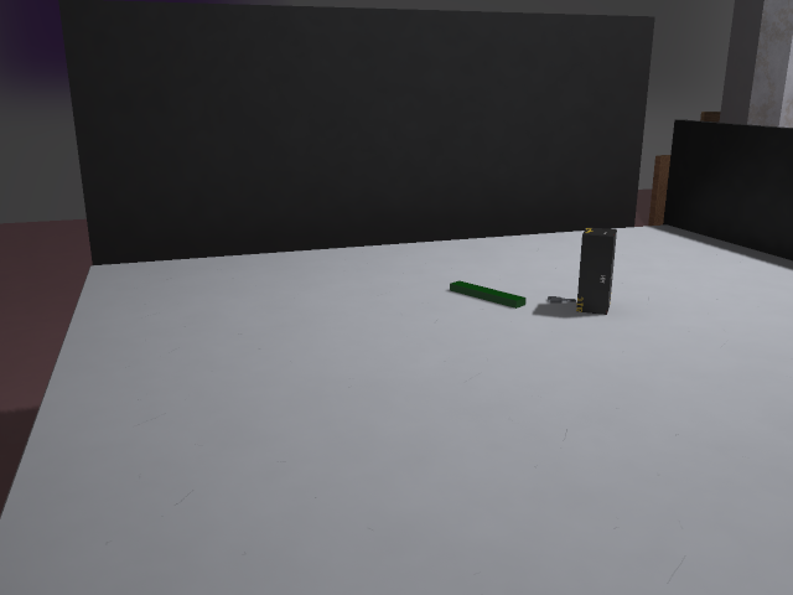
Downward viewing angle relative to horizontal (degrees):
17 deg
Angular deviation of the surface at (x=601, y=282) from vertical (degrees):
0 deg
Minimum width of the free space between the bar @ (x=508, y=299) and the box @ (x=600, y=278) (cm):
7.0 centimetres
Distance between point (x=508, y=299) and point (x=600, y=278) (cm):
12.5 centimetres
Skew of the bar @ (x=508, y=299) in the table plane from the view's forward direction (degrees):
44 deg
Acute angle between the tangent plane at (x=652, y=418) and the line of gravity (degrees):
90 deg
